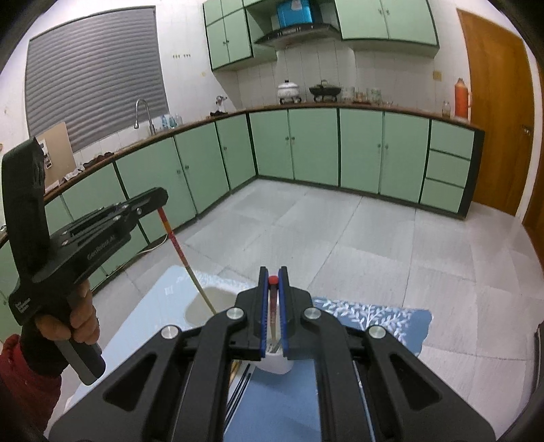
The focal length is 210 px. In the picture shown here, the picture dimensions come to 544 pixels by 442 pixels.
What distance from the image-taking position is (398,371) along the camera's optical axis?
45 mm

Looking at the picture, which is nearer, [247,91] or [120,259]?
[120,259]

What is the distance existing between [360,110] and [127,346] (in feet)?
5.866

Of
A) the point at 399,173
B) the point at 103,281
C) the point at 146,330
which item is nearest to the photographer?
the point at 146,330

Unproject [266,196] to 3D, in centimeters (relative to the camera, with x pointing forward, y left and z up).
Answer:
(193.2, 6.0, 24.3)

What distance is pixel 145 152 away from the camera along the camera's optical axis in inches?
47.27

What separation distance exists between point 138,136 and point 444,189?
267.0 centimetres

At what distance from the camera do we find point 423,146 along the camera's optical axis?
115.6cm

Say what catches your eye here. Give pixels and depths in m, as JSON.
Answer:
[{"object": "blue mat", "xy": [373, 316], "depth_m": 0.327}, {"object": "white cup", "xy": [274, 363], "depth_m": 0.232}]

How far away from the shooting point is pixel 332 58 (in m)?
1.560

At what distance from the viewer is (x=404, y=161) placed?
131.6cm

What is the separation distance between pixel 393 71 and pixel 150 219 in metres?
2.464

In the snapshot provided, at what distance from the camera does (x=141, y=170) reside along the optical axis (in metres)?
1.216

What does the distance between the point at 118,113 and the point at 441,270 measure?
273.5 cm

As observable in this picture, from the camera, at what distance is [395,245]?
1156 mm

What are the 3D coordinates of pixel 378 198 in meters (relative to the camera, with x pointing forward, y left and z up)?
(1.630, -0.912, 0.205)

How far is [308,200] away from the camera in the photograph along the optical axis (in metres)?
1.771

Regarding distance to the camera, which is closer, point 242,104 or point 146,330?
point 146,330
